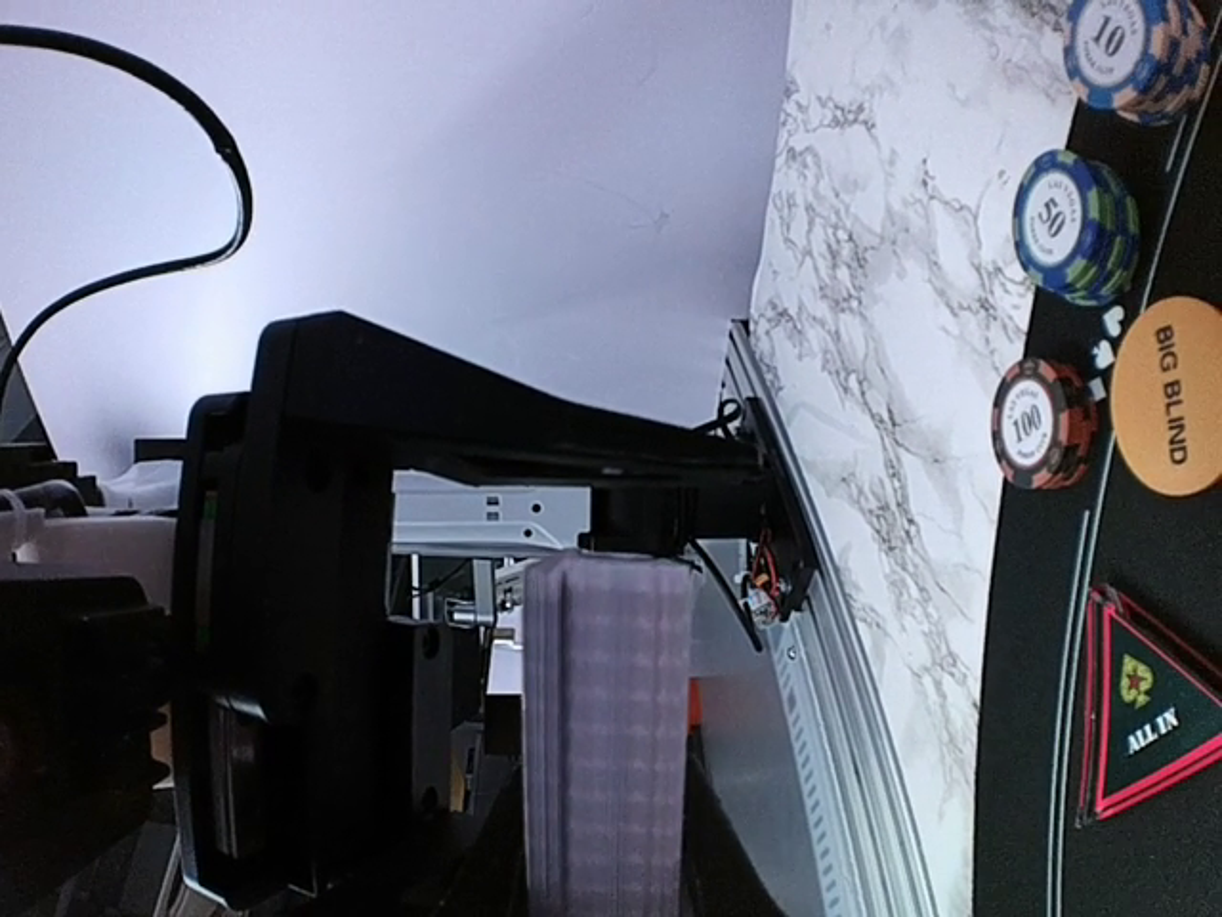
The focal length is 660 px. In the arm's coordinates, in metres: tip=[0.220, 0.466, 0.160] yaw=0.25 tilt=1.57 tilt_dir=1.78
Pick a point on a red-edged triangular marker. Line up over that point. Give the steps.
Red-edged triangular marker: at (1142, 682)
Spot straight below the gripper: (1216, 706)
Error right in the picture ≈ -0.009 m
Error up in the picture ≈ 0.021 m
Picture right, in the arm's axes = (cos(yaw), sin(yaw)) = (cos(0.25), sin(0.25)) = (0.969, 0.247)
Picture up, in the arm's axes = (-sin(yaw), cos(yaw)) = (-0.247, 0.969)
Move = error right × picture right + error up × picture up = -0.009 × (0.969, 0.247) + 0.021 × (-0.247, 0.969) = (-0.014, 0.018) m
Goal = tip + move = (0.220, 0.466) + (-0.014, 0.018) = (0.206, 0.484) m
Distance to move = √((-0.014)² + 0.018²) = 0.023 m
Lined up before moving (within 0.02 m)? 0.023 ≥ 0.02, so no
